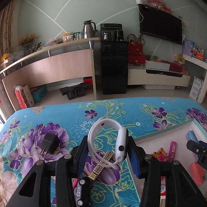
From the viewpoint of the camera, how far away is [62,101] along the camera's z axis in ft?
3.96

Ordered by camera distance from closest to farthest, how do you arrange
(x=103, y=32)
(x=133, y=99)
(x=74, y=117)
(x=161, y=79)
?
(x=74, y=117)
(x=133, y=99)
(x=103, y=32)
(x=161, y=79)

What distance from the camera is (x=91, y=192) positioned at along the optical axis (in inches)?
5.25

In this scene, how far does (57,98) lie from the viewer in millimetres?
1306

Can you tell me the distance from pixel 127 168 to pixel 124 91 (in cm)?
119.6

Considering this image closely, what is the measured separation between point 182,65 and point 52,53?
227.4 centimetres

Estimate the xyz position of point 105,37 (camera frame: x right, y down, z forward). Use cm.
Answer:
(0.8, -81.6, 101.3)

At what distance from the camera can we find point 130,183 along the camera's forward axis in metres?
0.15

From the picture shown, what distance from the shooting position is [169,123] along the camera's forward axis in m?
0.27

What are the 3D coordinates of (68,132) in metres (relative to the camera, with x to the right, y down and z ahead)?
(-0.105, 0.085, 0.270)

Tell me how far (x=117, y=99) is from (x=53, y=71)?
4.057ft

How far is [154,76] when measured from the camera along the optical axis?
1231 mm

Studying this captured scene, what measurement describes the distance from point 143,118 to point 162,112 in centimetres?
9.2

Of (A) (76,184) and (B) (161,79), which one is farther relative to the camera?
(B) (161,79)

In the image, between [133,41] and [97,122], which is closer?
[97,122]

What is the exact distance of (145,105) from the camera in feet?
1.15

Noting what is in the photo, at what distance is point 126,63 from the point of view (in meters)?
1.11
